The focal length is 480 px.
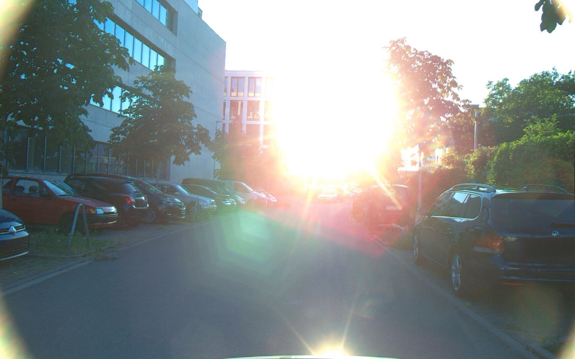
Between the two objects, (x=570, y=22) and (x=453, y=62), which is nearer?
(x=570, y=22)

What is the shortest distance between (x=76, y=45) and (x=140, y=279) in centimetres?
549

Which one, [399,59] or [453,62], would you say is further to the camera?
[399,59]

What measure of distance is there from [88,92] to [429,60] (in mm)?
8066

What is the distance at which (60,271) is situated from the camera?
811cm

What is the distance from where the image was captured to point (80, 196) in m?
13.6

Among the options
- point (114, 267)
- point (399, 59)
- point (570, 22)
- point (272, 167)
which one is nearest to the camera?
point (570, 22)

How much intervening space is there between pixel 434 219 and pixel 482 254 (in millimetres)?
2451

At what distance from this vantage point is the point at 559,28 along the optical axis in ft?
13.3

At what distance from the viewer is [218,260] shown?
9.48 meters

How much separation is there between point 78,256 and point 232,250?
127 inches

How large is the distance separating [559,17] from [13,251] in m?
8.25

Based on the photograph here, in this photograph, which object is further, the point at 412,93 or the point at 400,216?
the point at 400,216

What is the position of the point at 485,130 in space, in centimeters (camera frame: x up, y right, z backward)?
(263, 1164, -2919)

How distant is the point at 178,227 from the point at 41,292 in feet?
32.7

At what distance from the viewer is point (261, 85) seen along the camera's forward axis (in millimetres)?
72855

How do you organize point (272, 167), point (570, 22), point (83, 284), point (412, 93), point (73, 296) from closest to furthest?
point (570, 22) < point (73, 296) < point (83, 284) < point (412, 93) < point (272, 167)

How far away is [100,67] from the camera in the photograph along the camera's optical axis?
34.9 ft

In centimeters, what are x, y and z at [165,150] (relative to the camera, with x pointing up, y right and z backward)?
(101, -507, -1937)

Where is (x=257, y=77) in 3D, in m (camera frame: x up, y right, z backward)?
(14.25, -5.24, -72.90)

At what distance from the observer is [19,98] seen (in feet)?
30.5

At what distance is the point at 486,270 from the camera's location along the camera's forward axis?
19.5 ft

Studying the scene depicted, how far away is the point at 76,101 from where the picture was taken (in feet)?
37.0
